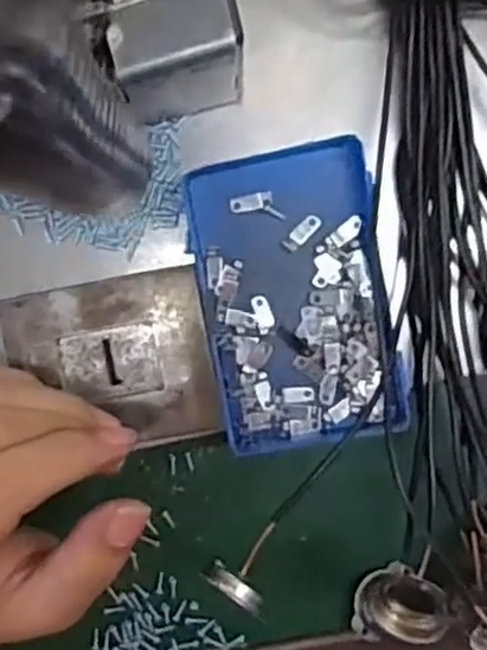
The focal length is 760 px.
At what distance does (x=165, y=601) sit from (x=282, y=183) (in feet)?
0.63

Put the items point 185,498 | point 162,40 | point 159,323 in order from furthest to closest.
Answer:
point 185,498, point 159,323, point 162,40

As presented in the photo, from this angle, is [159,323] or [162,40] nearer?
[162,40]

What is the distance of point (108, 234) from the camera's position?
0.31 meters

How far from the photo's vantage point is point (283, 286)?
12.22 inches

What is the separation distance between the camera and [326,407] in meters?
0.31

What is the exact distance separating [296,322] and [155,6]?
0.435 feet

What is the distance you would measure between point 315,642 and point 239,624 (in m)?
0.04

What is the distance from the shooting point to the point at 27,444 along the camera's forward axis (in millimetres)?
227

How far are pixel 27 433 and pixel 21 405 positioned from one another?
13 millimetres

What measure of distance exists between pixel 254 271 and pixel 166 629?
16.9cm

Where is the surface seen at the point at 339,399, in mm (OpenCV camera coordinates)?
(37, 30, 313)

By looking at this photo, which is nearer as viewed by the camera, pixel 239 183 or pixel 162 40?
pixel 162 40

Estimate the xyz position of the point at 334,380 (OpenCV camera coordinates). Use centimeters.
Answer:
(3.5, 2.3, 31.3)

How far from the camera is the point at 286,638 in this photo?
35.0 cm

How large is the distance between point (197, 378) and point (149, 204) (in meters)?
0.07

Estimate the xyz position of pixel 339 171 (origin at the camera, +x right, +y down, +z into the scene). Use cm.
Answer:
(3.6, -5.9, 30.6)

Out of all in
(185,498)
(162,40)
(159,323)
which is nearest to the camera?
(162,40)

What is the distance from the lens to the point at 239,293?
31.0 cm

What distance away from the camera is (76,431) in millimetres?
236

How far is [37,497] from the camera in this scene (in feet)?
0.73

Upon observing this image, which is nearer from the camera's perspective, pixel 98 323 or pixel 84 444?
pixel 84 444

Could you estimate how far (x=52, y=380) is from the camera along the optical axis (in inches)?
11.65
